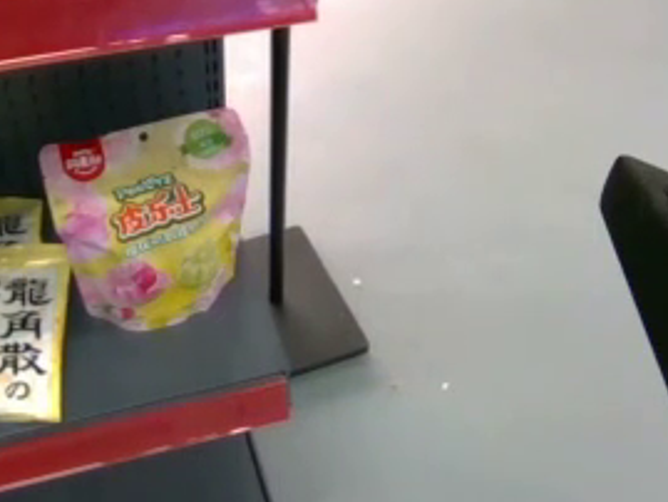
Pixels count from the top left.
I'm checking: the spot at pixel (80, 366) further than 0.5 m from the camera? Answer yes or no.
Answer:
Yes
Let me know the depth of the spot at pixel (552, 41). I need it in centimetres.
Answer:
I'd estimate 225.5 cm.
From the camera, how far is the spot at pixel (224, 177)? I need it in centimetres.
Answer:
It's roughly 70.5 cm from the lens.
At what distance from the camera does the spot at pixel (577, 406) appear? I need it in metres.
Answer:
That's 1.487 m.
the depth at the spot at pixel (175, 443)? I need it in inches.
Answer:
That's 29.1 in.
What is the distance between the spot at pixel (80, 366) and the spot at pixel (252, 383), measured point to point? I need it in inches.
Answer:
The distance is about 6.3 in.
